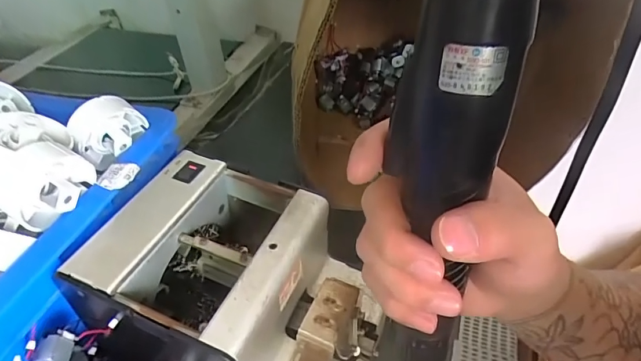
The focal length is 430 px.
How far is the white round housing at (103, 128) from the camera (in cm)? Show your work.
Edge pixels: (127, 101), (78, 153)
Physical size ≈ 5.5 cm
Size in pixels = √((127 - 78)² + (153 - 101)²) = 71 px
Distance from the camera = focal length × physical size / size in pixels = 430 × 5.5 / 71 = 33.3 cm
